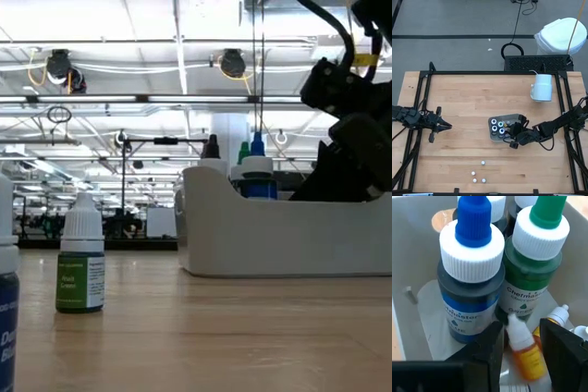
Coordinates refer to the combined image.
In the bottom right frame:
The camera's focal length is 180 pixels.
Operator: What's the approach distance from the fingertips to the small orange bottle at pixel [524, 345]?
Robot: about 0.9 centimetres
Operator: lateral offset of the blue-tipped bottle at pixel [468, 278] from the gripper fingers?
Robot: 2.7 centimetres to the left
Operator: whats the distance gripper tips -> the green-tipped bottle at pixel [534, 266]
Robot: about 3.6 centimetres
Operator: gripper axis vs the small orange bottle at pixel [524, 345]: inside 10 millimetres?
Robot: no
